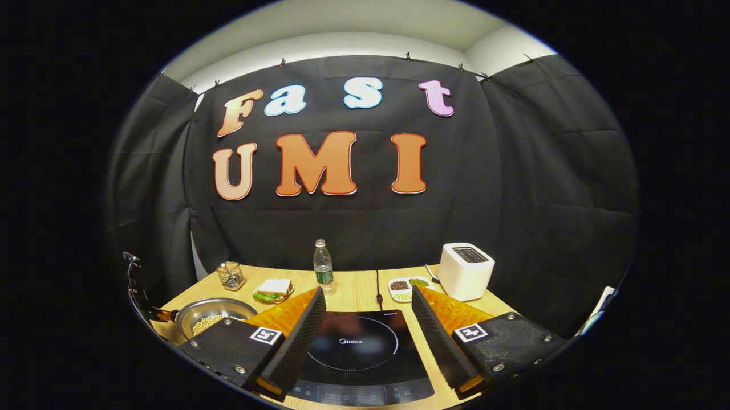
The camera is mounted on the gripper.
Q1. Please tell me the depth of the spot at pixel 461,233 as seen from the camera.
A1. Approximately 32.0 in

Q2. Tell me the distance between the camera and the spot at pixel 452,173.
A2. Approximately 30.7 in

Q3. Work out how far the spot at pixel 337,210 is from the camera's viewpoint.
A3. Approximately 31.1 in

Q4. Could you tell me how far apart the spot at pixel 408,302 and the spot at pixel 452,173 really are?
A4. Approximately 26.0 in

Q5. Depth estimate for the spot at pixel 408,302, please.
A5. Approximately 19.5 in

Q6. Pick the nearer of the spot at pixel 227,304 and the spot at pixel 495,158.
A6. The spot at pixel 227,304

